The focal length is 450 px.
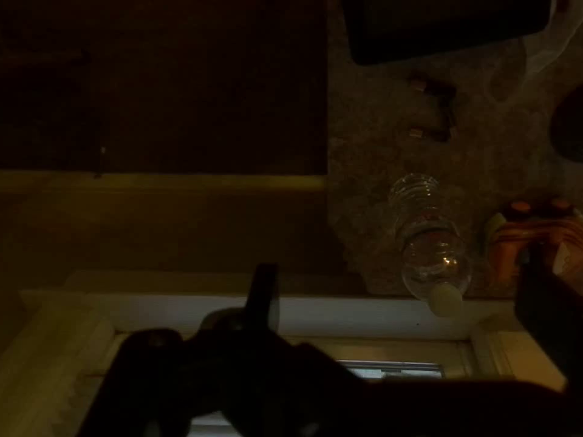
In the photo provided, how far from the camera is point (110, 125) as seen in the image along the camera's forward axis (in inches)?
44.09

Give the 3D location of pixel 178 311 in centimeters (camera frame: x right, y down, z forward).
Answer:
(-18.1, 15.0, 72.7)

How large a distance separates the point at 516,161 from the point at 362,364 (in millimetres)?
377

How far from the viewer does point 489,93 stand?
0.45 m

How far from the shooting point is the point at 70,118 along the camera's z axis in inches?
44.15

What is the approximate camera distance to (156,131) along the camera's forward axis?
1.11m

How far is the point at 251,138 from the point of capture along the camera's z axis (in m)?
1.09

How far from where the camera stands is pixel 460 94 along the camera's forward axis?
1.500 feet

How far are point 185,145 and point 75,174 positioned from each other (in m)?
0.32

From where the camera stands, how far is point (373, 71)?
0.46m

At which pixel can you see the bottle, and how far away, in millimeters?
(430, 242), 398 millimeters

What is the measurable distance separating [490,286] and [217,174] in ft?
2.48

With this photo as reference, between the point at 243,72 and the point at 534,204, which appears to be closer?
the point at 534,204

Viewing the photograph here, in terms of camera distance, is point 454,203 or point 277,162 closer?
point 454,203

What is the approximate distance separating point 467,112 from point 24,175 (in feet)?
3.78

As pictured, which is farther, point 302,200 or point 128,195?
point 128,195

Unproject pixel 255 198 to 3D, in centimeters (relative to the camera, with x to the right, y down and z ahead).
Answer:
(-8.3, -4.8, 106.4)

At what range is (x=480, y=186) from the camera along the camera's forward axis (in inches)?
20.00
